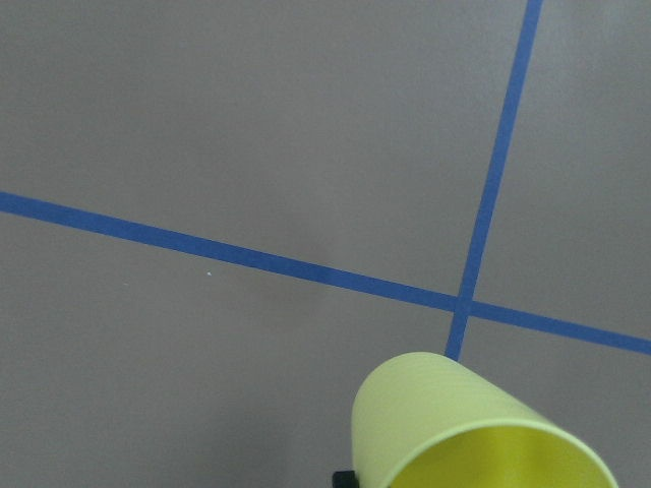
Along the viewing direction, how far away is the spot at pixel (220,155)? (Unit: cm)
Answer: 25.6 cm
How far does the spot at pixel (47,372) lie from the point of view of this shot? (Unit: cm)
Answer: 24.5 cm
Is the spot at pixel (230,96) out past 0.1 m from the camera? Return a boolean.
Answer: True
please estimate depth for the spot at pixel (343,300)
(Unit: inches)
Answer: 10.8 in
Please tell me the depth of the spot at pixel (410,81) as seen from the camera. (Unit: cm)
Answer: 27.5 cm
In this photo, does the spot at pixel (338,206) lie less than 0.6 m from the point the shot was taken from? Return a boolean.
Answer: True
